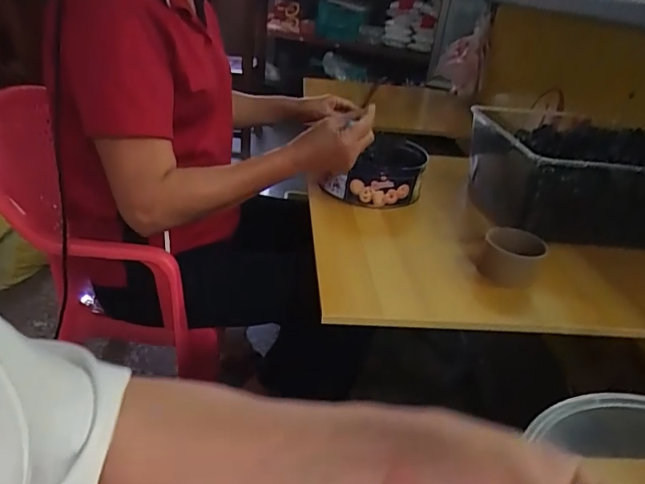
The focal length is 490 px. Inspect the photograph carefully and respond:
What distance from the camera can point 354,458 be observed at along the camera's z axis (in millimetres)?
255

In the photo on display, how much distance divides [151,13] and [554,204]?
676 millimetres

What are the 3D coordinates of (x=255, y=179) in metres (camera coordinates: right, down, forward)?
(-0.099, -0.092, 0.706)

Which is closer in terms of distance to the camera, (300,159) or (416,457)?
(416,457)

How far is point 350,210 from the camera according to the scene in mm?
860

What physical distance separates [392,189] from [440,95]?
1614mm

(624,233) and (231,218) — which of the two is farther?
(231,218)

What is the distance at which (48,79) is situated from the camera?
2.618 feet

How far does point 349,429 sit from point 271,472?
2.03 inches

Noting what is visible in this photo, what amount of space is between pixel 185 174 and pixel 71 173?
9.53 inches

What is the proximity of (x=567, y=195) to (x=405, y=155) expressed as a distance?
28.0 cm

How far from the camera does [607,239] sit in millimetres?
846

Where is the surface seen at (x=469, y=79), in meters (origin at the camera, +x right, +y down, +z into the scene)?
(0.637, -0.708, 2.162)

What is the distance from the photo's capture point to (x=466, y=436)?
0.775ft

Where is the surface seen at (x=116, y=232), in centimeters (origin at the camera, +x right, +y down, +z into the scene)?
(-38.0, -1.7, 88.2)

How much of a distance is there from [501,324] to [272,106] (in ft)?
2.63

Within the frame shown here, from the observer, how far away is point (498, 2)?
1924mm

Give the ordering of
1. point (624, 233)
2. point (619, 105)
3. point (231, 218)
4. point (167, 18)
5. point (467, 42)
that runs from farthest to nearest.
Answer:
1. point (467, 42)
2. point (619, 105)
3. point (231, 218)
4. point (624, 233)
5. point (167, 18)

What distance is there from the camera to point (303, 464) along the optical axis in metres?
0.27

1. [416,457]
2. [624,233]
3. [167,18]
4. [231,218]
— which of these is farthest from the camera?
[231,218]

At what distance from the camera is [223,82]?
2.960 feet

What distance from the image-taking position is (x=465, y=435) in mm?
237

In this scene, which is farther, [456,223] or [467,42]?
[467,42]
